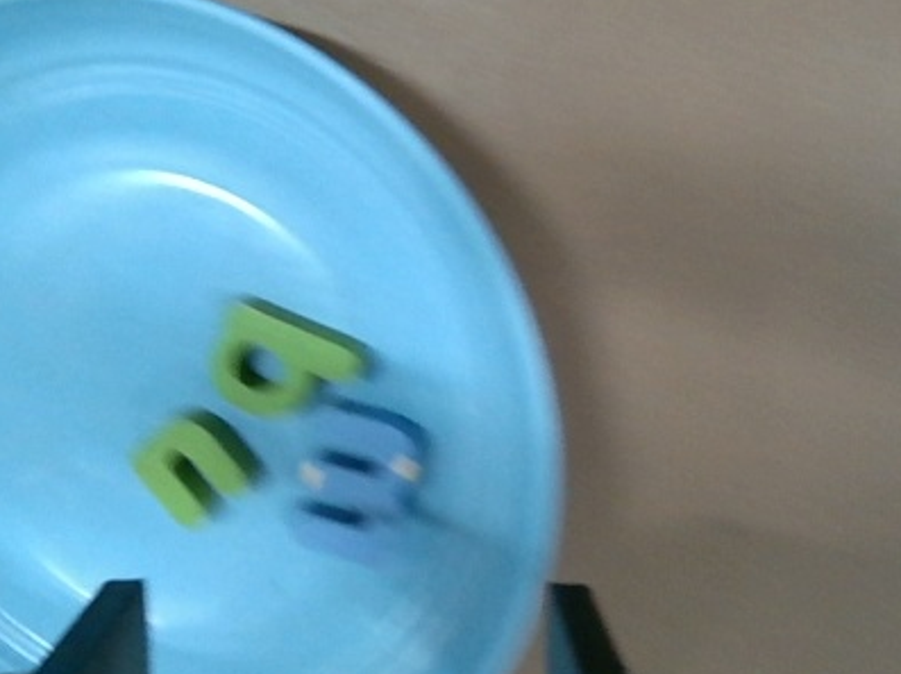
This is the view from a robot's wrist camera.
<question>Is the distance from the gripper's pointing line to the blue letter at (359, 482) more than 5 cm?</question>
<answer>No.</answer>
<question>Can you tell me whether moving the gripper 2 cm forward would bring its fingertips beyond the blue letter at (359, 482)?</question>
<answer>No.</answer>
